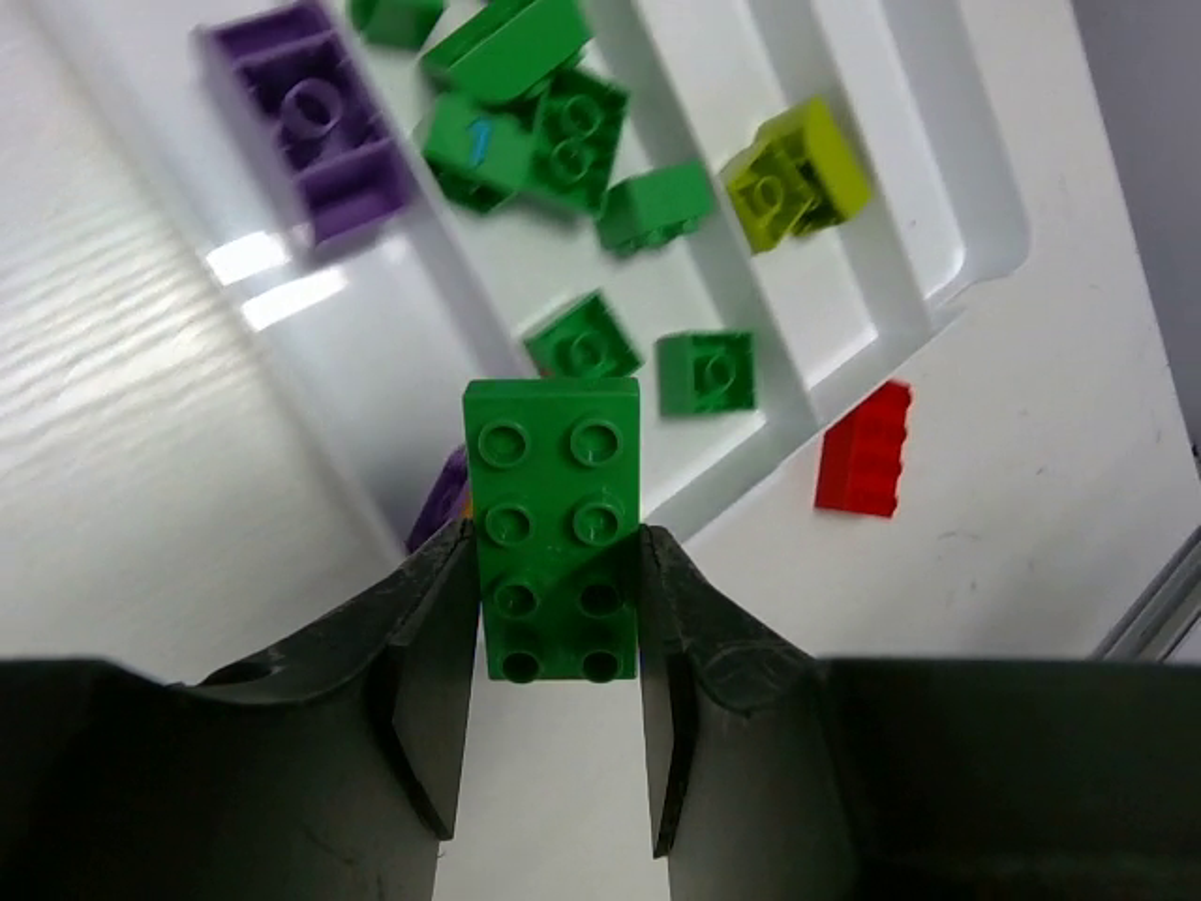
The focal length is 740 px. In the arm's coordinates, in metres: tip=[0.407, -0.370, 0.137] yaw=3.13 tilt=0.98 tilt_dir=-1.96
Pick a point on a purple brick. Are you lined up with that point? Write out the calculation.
Purple brick: pixel (310, 122)
Where the gripper would land if it went straight down: (560, 540)
Error right in the picture ≈ -0.039 m
Error up in the picture ≈ 0.107 m
Picture right, in the arm's axes = (cos(yaw), sin(yaw)) = (cos(3.13), sin(3.13)) = (-1.000, 0.012)
Picture up, in the arm's axes = (-sin(yaw), cos(yaw)) = (-0.012, -1.000)
Move = error right · picture right + error up · picture up = -0.039 · (-1.000, 0.012) + 0.107 · (-0.012, -1.000) = (0.038, -0.107) m
Target = tip + move = (0.407, -0.370) + (0.038, -0.107) = (0.445, -0.477) m
Distance to move = √(0.038² + (-0.107)²) = 0.114 m
Lined up (within 0.02 m)? 0.114 ≥ 0.02, so no
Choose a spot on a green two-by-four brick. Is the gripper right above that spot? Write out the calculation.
Green two-by-four brick: pixel (554, 460)
Where the gripper would land if it went straight down: (560, 540)
Error right in the picture ≈ -0.007 m
Error up in the picture ≈ 0.016 m
Picture right, in the arm's axes = (cos(yaw), sin(yaw)) = (cos(3.13), sin(3.13)) = (-1.000, 0.012)
Picture up, in the arm's axes = (-sin(yaw), cos(yaw)) = (-0.012, -1.000)
Move = error right · picture right + error up · picture up = -0.007 · (-1.000, 0.012) + 0.016 · (-0.012, -1.000) = (0.007, -0.016) m
Target = tip + move = (0.407, -0.370) + (0.007, -0.016) = (0.414, -0.386) m
Distance to move = √(0.007² + (-0.016)²) = 0.017 m
Lined up (within 0.02 m)? 0.017 < 0.02, so yes
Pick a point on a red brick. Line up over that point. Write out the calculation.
Red brick: pixel (867, 453)
Where the gripper would land if it went straight down: (560, 540)
Error right in the picture ≈ 0.202 m
Error up in the picture ≈ 0.018 m
Picture right, in the arm's axes = (cos(yaw), sin(yaw)) = (cos(3.13), sin(3.13)) = (-1.000, 0.012)
Picture up, in the arm's axes = (-sin(yaw), cos(yaw)) = (-0.012, -1.000)
Move = error right · picture right + error up · picture up = 0.202 · (-1.000, 0.012) + 0.018 · (-0.012, -1.000) = (-0.202, -0.016) m
Target = tip + move = (0.407, -0.370) + (-0.202, -0.016) = (0.205, -0.386) m
Distance to move = √((-0.202)² + (-0.016)²) = 0.203 m
Lined up already (within 0.02 m)? 0.203 ≥ 0.02, so no
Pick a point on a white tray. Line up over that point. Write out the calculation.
White tray: pixel (976, 246)
Where the gripper would land if it went straight down: (560, 540)
Error right in the picture ≈ 0.284 m
Error up in the picture ≈ 0.123 m
Picture right, in the arm's axes = (cos(yaw), sin(yaw)) = (cos(3.13), sin(3.13)) = (-1.000, 0.012)
Picture up, in the arm's axes = (-sin(yaw), cos(yaw)) = (-0.012, -1.000)
Move = error right · picture right + error up · picture up = 0.284 · (-1.000, 0.012) + 0.123 · (-0.012, -1.000) = (-0.285, -0.120) m
Target = tip + move = (0.407, -0.370) + (-0.285, -0.120) = (0.122, -0.490) m
Distance to move = √((-0.285)² + (-0.120)²) = 0.309 m
Lined up already (within 0.02 m)? 0.309 ≥ 0.02, so no
